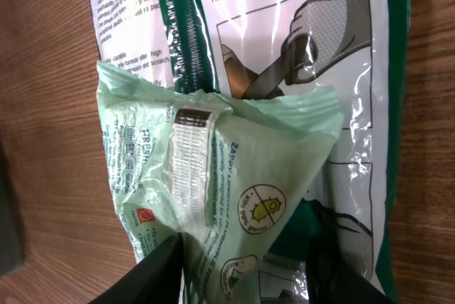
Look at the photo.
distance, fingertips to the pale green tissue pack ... 0.04 meters
